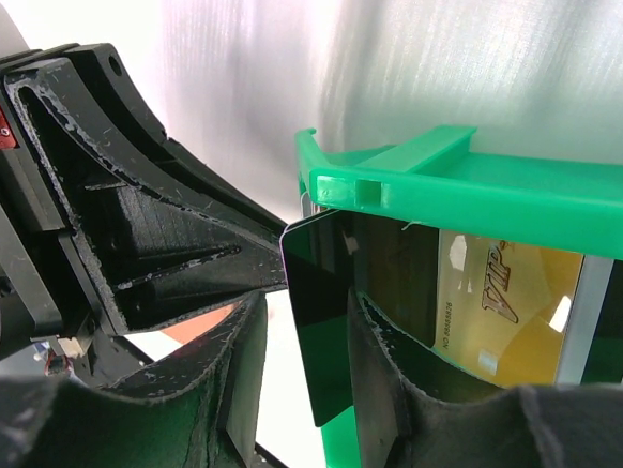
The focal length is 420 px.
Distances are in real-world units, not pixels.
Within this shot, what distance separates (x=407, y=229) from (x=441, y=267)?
0.091 ft

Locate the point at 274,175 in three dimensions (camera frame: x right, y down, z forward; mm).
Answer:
(-19, -31, 221)

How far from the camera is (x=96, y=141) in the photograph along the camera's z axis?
5.03 inches

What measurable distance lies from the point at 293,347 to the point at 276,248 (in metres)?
0.11

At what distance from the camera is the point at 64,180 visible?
0.13 m

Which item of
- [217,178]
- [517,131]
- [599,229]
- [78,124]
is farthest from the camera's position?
[217,178]

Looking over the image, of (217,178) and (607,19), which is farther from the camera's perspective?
(217,178)

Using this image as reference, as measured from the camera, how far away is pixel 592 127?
0.14m

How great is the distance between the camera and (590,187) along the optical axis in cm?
11.7

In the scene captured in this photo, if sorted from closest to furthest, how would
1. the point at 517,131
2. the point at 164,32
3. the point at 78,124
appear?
the point at 78,124, the point at 517,131, the point at 164,32

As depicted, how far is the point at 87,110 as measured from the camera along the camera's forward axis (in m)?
0.13

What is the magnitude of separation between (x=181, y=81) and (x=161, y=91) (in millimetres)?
20

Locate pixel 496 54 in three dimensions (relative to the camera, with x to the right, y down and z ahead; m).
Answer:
(0.064, -0.063, 0.145)

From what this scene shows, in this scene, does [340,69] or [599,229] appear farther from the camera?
[340,69]

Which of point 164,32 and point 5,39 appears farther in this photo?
point 164,32

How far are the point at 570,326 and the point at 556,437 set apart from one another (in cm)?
13.5

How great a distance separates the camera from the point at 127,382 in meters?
0.07

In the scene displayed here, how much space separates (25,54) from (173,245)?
80 millimetres

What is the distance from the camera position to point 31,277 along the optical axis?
14.0 cm

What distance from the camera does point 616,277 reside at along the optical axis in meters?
0.13

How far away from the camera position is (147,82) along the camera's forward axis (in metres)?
0.25

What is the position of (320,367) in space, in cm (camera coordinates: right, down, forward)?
(0.3, 4.7, 14.7)

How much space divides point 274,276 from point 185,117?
12.2cm
